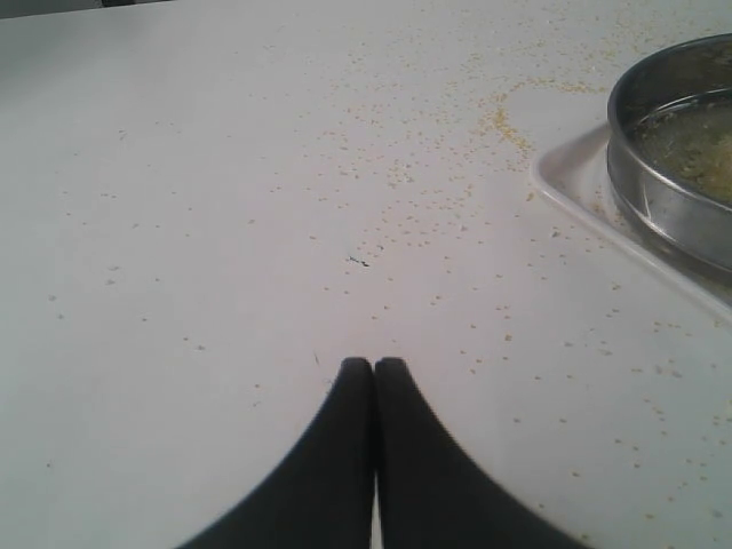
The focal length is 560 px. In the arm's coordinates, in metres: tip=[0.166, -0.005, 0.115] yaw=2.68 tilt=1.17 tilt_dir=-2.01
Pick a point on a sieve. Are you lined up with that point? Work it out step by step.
Sieve: pixel (658, 195)
Spot straight below the gripper: below the picture
Error right in the picture ≈ 0.137 m
Error up in the picture ≈ 0.152 m
Picture right, in the arm's axes = (cos(yaw), sin(yaw)) = (cos(2.68), sin(2.68)) = (-0.895, 0.445)
Picture up, in the arm's axes = (-sin(yaw), cos(yaw)) = (-0.445, -0.895)
Move = error right × picture right + error up × picture up = 0.137 × (-0.895, 0.445) + 0.152 × (-0.445, -0.895) = (-0.190, -0.075) m
New position = tip + move = (0.166, -0.005) + (-0.190, -0.075) = (-0.024, -0.080) m
Length of the move = √((-0.190)² + (-0.075)²) = 0.204 m
Lined up (within 0.02 m)? 0.204 ≥ 0.02, so no
